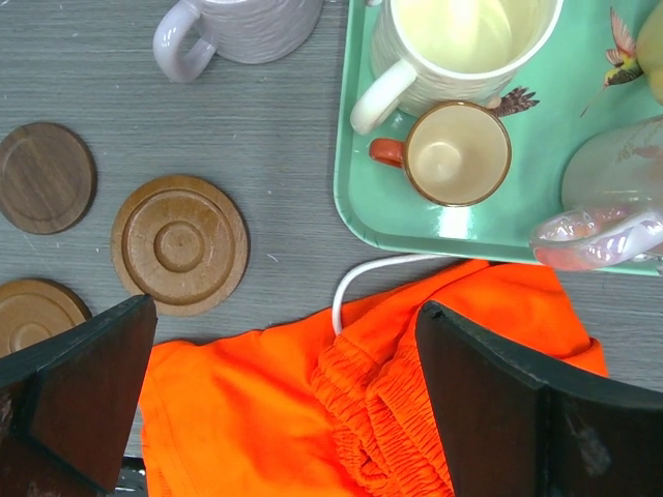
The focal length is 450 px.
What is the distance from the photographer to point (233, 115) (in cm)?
34.1

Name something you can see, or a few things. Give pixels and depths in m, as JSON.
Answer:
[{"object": "rectangular teal floral tray", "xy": [532, 155], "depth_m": 0.338}]

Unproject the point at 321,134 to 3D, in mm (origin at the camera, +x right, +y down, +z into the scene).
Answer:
(-8, -87, 342)

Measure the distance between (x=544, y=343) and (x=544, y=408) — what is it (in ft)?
0.854

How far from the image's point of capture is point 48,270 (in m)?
0.349

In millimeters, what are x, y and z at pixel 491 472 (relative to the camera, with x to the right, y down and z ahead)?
(34, 48, 98)

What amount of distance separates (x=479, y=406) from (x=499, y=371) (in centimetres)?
1.5

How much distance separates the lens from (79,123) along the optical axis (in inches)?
13.47

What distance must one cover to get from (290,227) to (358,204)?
55 mm

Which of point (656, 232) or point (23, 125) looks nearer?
point (656, 232)

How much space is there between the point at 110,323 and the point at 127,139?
27.6 centimetres

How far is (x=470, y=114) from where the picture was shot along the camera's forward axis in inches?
11.35

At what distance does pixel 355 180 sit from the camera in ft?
1.118

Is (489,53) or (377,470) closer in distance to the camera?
(377,470)

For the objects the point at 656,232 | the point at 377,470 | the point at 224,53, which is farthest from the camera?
the point at 224,53

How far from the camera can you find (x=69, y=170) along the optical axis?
1.110 feet

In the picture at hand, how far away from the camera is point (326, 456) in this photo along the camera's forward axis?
0.332m

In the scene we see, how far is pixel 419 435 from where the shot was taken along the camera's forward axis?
29.2 cm
